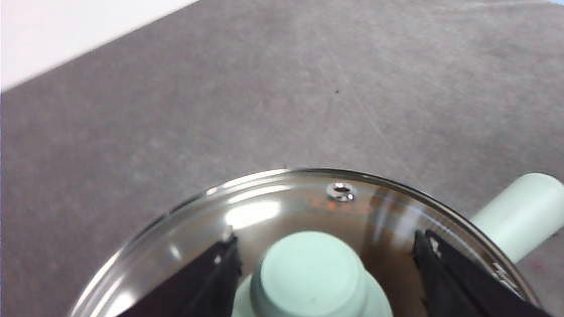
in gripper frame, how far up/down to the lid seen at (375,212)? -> down 2.6 centimeters
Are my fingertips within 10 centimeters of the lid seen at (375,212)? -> yep
